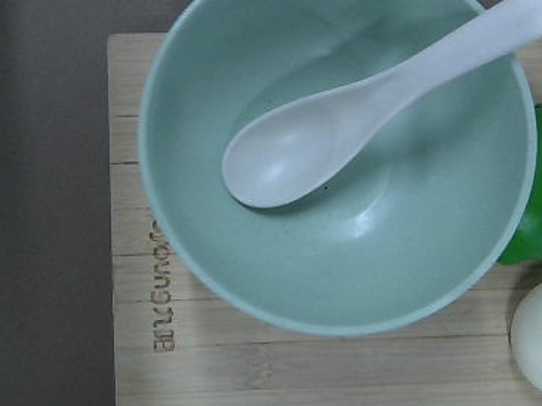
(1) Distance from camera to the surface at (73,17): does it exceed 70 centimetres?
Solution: No
